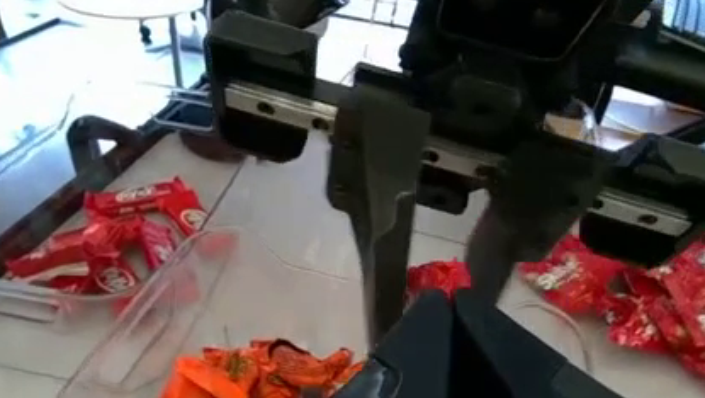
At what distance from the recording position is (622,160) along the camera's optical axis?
190mm

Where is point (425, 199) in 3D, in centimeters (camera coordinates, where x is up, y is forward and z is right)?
(0.0, 21.6, 2.9)

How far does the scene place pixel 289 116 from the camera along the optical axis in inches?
7.84

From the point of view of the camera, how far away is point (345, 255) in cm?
51.0

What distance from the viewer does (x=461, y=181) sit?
0.686 feet

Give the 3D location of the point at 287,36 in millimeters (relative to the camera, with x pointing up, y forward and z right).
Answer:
(53, 184, -21)

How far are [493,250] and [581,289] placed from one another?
13.99 inches

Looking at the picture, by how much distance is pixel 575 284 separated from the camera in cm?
48.5

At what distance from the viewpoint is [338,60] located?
0.844m

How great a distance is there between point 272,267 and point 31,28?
3.077 m

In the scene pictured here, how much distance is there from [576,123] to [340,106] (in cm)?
8.9

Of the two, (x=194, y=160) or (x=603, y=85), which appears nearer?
(x=194, y=160)

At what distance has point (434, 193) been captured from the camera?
21.4cm

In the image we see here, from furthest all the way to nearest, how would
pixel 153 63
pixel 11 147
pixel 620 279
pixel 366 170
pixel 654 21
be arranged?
pixel 153 63 → pixel 11 147 → pixel 654 21 → pixel 620 279 → pixel 366 170

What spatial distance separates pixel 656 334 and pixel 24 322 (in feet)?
1.630

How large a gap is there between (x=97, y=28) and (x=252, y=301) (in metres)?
3.130

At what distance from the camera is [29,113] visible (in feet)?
7.731

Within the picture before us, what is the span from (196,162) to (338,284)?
235mm

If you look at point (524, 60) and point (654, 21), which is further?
point (654, 21)

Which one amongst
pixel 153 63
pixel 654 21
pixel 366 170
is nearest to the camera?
pixel 366 170

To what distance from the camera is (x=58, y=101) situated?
245.8 cm

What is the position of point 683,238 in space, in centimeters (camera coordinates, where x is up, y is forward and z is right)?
(-1.5, 19.3, 12.1)

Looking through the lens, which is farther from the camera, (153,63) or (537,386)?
(153,63)
